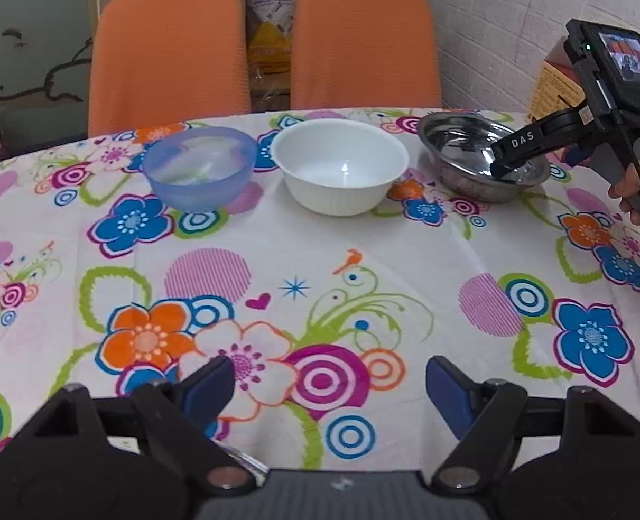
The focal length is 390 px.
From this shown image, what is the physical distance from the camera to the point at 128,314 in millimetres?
248

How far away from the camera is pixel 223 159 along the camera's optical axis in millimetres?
351

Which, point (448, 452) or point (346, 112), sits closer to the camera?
point (448, 452)

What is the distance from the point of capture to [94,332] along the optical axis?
0.236m

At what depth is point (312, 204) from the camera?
314 mm

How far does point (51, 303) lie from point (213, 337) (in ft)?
0.452

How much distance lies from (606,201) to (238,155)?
0.438 metres

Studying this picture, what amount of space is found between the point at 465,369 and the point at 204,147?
0.946 feet

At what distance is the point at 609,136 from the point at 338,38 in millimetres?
717

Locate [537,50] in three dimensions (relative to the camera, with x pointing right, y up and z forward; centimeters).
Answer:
(47.3, 47.1, 68.8)

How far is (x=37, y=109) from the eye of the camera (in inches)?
44.30

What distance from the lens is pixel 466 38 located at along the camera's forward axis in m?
0.920

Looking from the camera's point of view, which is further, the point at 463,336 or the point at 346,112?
the point at 346,112

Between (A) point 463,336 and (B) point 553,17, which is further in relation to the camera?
(B) point 553,17

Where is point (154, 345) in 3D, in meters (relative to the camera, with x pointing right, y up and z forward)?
(-0.107, -0.054, 0.234)

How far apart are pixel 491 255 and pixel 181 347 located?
252 millimetres

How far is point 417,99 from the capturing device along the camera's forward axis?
2.955 ft

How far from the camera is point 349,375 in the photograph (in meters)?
0.229

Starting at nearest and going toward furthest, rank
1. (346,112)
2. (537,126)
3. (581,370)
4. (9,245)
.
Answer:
1. (581,370)
2. (537,126)
3. (9,245)
4. (346,112)

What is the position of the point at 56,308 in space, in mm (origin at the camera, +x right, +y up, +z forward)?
(-198, -35, 245)

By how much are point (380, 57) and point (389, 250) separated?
71.6 cm

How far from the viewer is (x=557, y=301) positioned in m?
0.278

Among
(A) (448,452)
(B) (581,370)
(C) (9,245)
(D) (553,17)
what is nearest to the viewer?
(A) (448,452)
